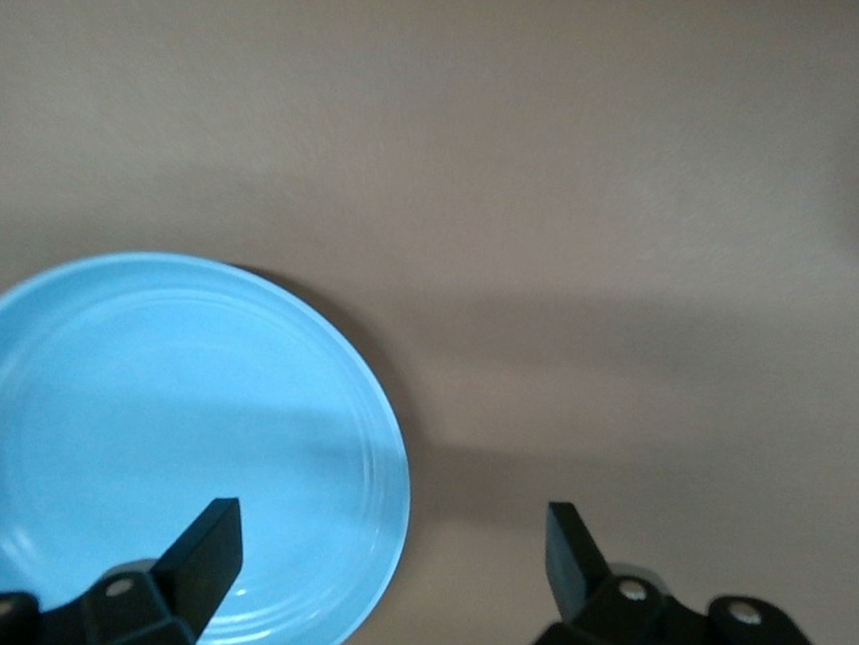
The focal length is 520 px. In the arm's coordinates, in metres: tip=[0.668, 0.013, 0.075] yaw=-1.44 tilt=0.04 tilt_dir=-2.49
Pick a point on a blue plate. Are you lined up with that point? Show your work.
Blue plate: at (171, 383)
Going straight down, the gripper lands at: (403, 442)
Gap right in the image ~ -0.102 m
Gap up in the image ~ 0.025 m
Image right, in the arm's axes = (cos(yaw), sin(yaw)) = (cos(-1.44), sin(-1.44)) = (0.130, -0.991)
Image up, in the arm's axes = (-sin(yaw), cos(yaw)) = (0.991, 0.130)
Move = gap right * image right + gap up * image up = -0.102 * (0.130, -0.991) + 0.025 * (0.991, 0.130) = (0.012, 0.104) m
Goal = tip + move = (0.668, 0.013) + (0.012, 0.104) = (0.680, 0.117) m
Length of the move = sqrt(0.012**2 + 0.104**2) = 0.105 m
Lined up (within 0.02 m)? 0.105 >= 0.02, so no
